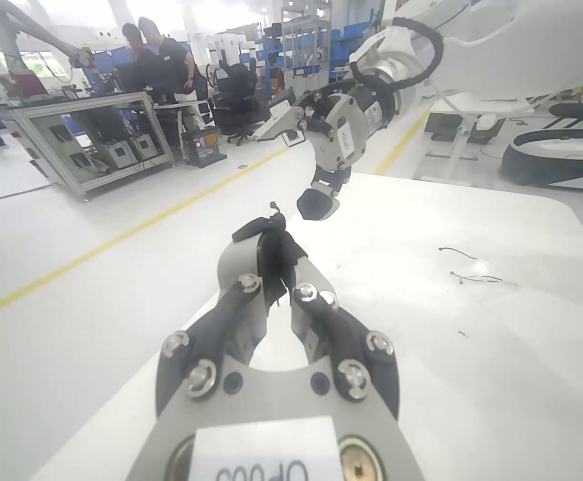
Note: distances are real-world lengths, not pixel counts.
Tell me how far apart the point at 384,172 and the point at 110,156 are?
319.1 centimetres

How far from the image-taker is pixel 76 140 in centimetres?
222.7

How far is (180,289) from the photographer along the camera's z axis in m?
1.254

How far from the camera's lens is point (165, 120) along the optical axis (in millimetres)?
2725

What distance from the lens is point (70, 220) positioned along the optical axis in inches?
82.33

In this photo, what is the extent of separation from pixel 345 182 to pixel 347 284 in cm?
20.7

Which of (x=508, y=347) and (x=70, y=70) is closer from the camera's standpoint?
(x=508, y=347)

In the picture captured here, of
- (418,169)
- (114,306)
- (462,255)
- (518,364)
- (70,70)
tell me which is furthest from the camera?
(70,70)

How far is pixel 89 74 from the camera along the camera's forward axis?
2440 millimetres

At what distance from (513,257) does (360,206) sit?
0.321 m

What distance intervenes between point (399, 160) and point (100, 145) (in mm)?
3576

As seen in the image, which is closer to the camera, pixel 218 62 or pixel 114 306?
pixel 114 306

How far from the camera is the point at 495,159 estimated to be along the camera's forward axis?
2127mm

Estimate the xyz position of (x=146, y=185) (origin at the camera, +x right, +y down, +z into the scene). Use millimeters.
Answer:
(-1701, -686, 2586)

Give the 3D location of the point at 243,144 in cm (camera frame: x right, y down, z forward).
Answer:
(-62.8, -162.2, 348.7)

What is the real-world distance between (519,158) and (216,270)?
99.60 inches

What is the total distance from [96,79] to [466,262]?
3866 millimetres

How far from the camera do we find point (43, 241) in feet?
6.025

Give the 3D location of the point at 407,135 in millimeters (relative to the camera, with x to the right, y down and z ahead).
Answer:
(1890, -1540, 3022)

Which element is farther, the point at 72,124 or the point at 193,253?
the point at 72,124

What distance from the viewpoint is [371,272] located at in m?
0.405

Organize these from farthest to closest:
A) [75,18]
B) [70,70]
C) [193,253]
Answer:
[75,18]
[70,70]
[193,253]

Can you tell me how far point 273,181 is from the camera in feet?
7.533
